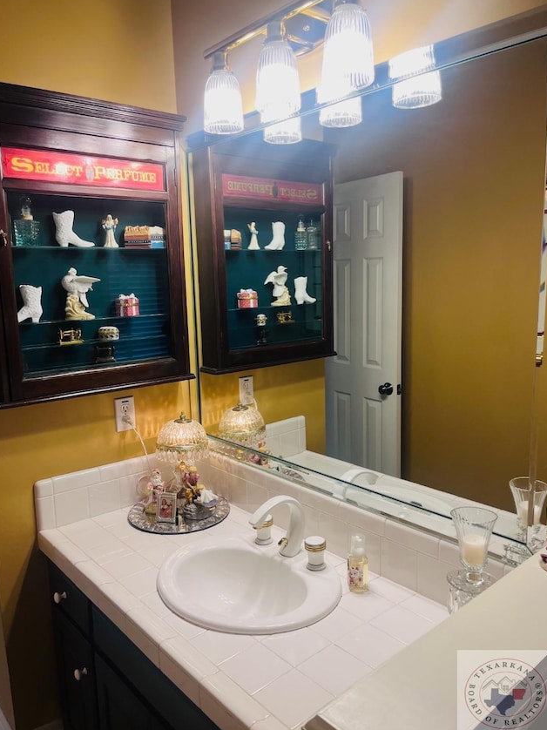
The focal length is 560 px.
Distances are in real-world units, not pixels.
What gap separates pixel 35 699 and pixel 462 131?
211cm

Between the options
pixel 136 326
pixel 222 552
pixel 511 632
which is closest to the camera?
pixel 511 632

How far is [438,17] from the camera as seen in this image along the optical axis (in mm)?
1216

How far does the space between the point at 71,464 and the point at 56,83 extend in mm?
1183

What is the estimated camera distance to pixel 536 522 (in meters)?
1.18

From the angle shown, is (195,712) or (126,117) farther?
(126,117)

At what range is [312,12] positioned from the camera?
1.45 metres

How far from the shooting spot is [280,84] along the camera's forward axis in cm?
153

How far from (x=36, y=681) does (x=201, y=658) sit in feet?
3.51

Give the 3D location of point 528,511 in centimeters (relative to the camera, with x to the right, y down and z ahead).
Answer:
(53, 31, 117)

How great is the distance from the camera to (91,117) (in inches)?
64.9

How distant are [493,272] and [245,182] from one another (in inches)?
38.2

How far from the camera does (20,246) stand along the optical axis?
5.26 feet

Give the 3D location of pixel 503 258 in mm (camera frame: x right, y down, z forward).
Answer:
(486, -225, 1174)

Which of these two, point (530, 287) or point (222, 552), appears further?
point (222, 552)

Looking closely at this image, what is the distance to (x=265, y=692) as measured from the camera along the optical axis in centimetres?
102

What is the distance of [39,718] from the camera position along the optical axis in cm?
185

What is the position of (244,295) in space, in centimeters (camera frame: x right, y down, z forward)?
(-10, -24, 194)

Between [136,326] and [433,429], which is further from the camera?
[136,326]

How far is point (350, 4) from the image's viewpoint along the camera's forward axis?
130 cm

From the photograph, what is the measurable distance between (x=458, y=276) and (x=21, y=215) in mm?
1216

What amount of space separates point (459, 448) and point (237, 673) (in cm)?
68

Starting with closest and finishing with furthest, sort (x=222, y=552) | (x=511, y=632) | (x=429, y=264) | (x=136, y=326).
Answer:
1. (x=511, y=632)
2. (x=429, y=264)
3. (x=222, y=552)
4. (x=136, y=326)
